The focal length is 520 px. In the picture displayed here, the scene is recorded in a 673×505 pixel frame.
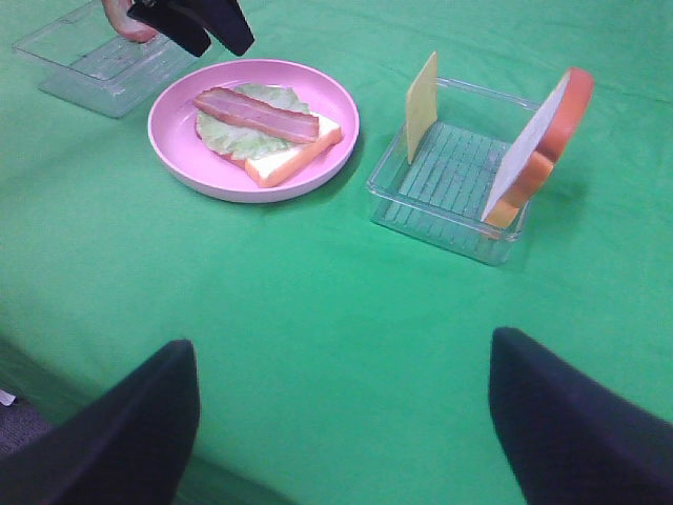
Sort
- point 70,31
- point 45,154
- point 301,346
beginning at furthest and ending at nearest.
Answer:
point 70,31, point 45,154, point 301,346

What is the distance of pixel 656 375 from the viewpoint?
392 millimetres

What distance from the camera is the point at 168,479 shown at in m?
0.100

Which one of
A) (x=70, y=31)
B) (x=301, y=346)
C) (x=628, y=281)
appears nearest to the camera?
(x=301, y=346)

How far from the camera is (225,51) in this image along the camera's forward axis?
0.649 meters

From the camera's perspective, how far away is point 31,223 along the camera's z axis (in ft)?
1.502

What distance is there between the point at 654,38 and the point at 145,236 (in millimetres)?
709

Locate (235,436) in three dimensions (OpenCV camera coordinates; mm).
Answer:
(-67, 134, 349)

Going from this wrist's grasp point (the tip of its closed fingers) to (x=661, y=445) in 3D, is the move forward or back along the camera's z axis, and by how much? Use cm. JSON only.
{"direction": "back", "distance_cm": 4.8}

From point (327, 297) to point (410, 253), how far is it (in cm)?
8.6

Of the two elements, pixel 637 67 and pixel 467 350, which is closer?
pixel 467 350

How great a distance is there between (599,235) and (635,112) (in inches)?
8.57

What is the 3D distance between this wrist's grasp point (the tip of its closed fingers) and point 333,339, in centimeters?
28.1

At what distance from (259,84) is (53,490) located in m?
0.564

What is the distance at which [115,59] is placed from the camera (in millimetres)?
625

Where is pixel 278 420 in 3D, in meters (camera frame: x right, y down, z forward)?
(-0.040, 0.126, 0.356)

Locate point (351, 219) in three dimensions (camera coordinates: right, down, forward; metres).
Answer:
(0.013, -0.013, 0.478)

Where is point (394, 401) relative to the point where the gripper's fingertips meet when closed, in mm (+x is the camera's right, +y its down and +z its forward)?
(40, 86, 248)

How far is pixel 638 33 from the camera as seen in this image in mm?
733

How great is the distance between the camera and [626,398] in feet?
1.244

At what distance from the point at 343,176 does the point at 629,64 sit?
0.430m

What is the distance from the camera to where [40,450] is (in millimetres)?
76

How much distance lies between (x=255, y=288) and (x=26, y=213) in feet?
0.716

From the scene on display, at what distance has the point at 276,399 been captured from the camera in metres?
0.365

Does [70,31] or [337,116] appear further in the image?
[70,31]

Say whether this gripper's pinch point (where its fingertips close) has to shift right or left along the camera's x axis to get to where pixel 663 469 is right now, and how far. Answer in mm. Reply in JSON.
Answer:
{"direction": "right", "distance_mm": 40}

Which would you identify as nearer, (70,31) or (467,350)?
(467,350)
